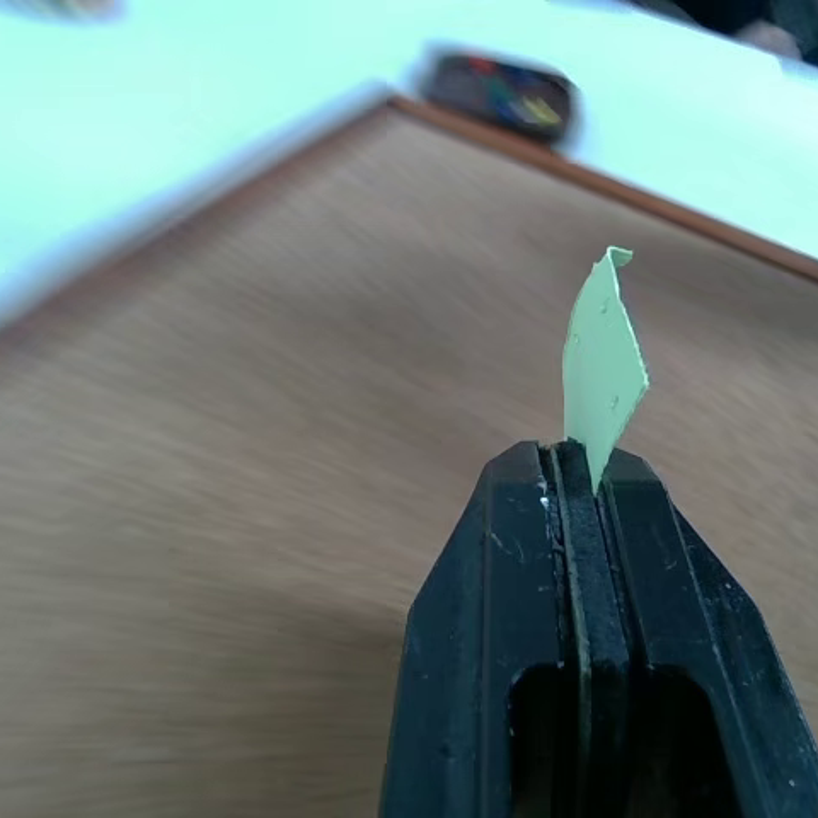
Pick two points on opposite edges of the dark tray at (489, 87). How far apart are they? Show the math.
True size ~ 8.6 cm
Opposite edges: (433, 66), (572, 118)
Apparent size = sqrt((572 - 433)**2 + (118 - 66)**2) = 148 px
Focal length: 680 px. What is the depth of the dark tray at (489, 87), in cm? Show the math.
Depth = focal length * true size / apparent size = 680 * 8.6 / 148 = 39.5 cm
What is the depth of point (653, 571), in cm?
6.4
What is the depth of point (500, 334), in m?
0.23
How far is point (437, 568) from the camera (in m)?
0.07
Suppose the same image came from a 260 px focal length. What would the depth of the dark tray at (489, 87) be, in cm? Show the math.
Depth = focal length * true size / apparent size = 260 * 8.6 / 148 = 15.1 cm
